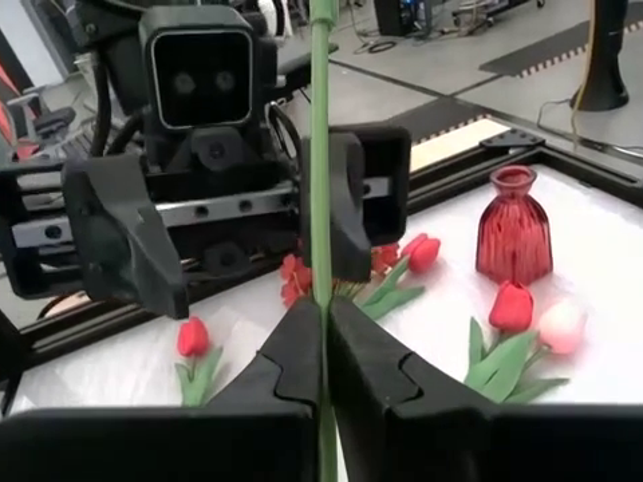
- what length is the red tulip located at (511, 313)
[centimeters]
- ~4.2 centimeters
